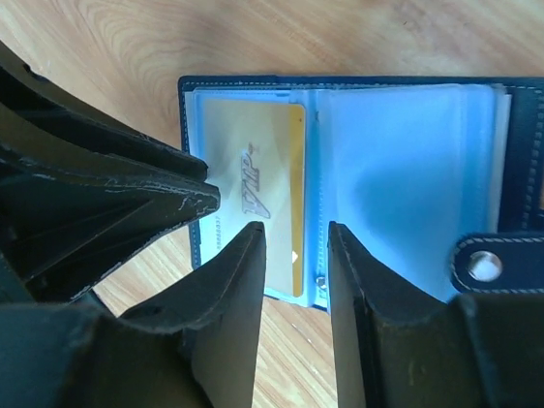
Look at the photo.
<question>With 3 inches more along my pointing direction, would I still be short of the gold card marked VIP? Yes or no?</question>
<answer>no</answer>
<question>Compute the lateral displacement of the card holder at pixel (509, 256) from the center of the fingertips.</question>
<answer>right by 2.7 inches</answer>
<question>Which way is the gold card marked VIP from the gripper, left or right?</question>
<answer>left</answer>
